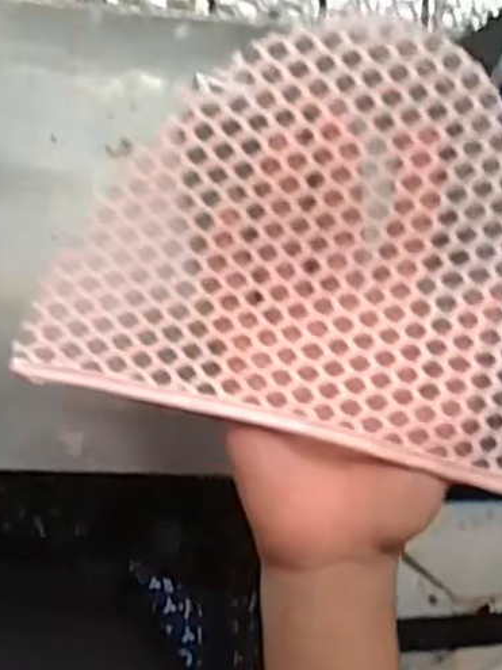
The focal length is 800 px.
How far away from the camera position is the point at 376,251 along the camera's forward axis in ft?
1.06

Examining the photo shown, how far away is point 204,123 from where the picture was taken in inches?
11.80

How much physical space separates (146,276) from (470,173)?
0.428 feet

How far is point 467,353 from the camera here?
1.066ft

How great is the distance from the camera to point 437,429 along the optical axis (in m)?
0.32

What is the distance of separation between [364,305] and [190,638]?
320 mm

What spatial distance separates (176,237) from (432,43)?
4.66 inches

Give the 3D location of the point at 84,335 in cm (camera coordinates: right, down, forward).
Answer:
(-6.5, 0.0, 30.3)

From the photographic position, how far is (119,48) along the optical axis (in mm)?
419

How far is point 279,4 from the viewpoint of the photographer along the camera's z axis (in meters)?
0.48

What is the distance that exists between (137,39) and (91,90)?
0.04m

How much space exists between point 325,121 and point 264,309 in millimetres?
74

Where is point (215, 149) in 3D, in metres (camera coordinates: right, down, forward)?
(-0.014, -0.070, 0.302)

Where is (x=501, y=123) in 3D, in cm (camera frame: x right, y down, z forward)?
(9.2, -8.0, 32.1)

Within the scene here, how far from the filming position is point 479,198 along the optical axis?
1.068 feet

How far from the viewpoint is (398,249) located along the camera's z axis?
326 mm

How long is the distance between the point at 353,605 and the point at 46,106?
0.936 feet

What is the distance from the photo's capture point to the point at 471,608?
491 mm
